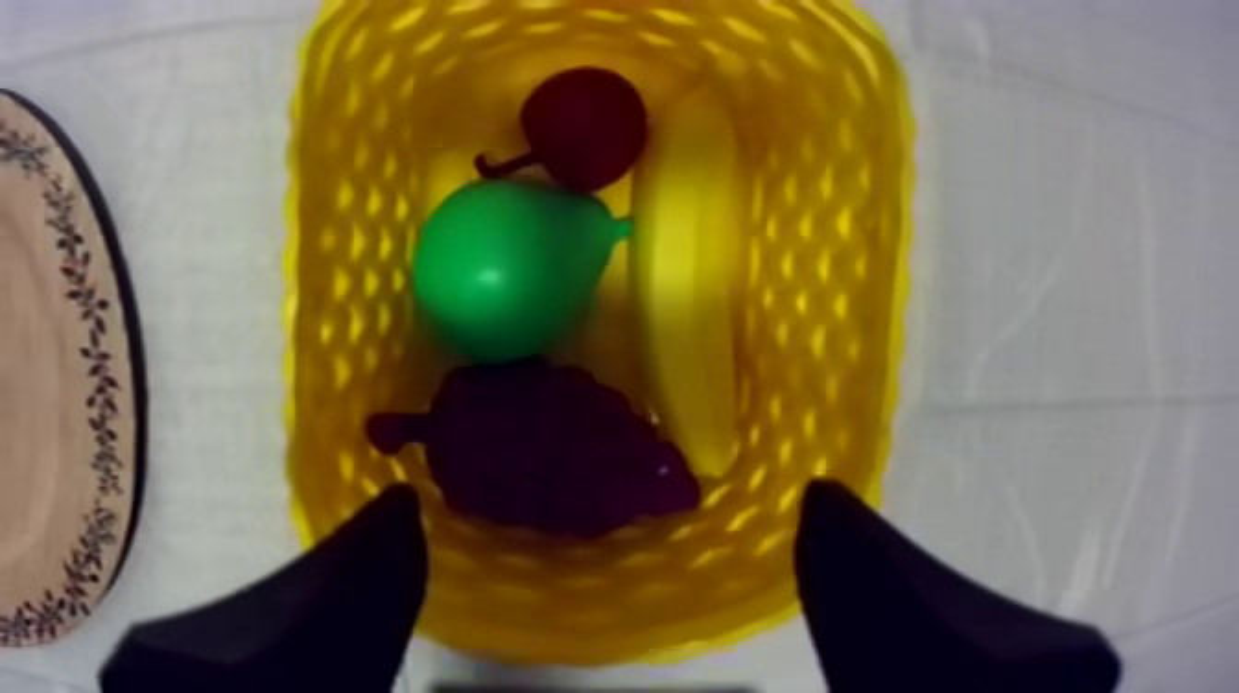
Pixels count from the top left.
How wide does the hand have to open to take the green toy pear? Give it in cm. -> 6.2
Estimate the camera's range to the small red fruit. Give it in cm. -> 23.7
